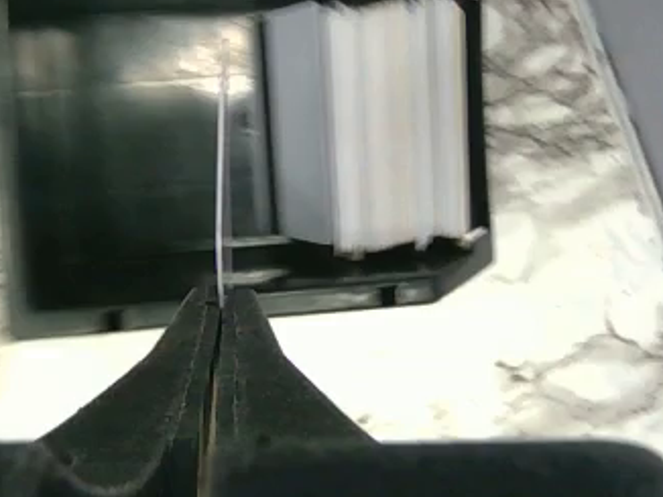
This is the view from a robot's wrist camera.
Input: How far is the point at (619, 70) from me, looking through this camera? (in mm) Number only.
Output: 373
Input: Which object has the greater depth, the point at (645, 178) or the point at (483, 233)?
Output: point at (645, 178)
Input: Depth to the point at (243, 151), please. (in mm) Number only.
Output: 324
Input: How far from the camera would you say the point at (247, 159) is? (in mm) Number only.
Output: 325
Input: From the camera, how far is the point at (552, 68)? (in mm) Number only.
Output: 349
Input: Give me the range from the camera to the point at (70, 396). (in mm) Number only.
Output: 330
